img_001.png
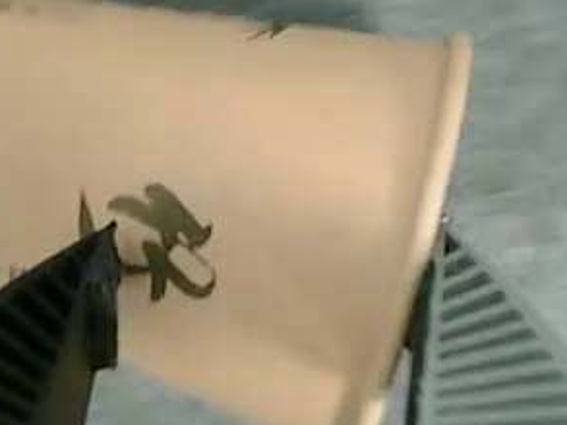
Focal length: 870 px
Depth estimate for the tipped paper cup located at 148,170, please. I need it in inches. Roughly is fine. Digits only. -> 5
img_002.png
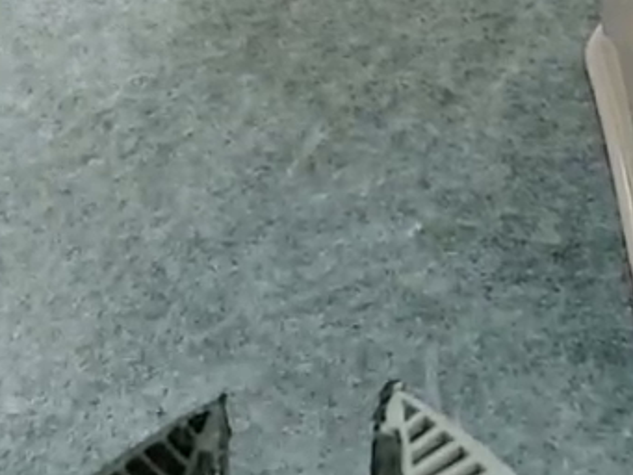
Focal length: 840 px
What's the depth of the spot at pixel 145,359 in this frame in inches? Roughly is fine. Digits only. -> 8
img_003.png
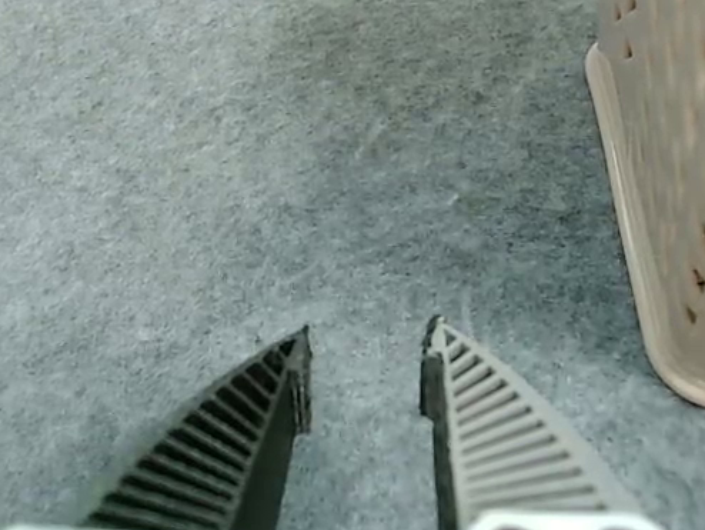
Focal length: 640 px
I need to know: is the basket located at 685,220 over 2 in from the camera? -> yes
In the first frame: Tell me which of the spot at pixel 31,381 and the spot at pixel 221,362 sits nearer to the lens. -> spot at pixel 31,381
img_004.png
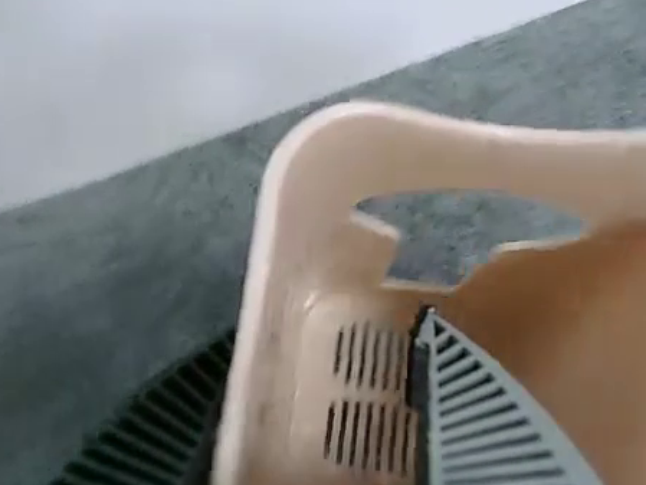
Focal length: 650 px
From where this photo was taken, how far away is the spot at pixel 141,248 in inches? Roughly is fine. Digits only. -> 13
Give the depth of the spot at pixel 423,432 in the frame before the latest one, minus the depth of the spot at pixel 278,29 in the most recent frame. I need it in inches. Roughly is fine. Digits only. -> -6
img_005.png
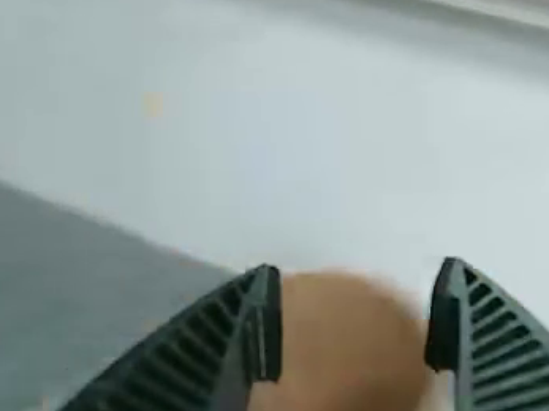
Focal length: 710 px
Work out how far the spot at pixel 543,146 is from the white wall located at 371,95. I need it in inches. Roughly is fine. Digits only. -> 5
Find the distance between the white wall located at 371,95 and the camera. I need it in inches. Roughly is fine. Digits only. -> 19
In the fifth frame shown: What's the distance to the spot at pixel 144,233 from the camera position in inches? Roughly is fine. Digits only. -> 25
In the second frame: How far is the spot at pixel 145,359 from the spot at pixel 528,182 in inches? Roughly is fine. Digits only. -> 4
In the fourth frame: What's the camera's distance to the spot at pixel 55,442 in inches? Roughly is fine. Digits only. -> 11
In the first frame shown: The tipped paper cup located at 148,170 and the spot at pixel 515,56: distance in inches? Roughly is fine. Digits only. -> 3
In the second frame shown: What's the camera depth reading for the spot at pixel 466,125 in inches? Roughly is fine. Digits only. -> 9
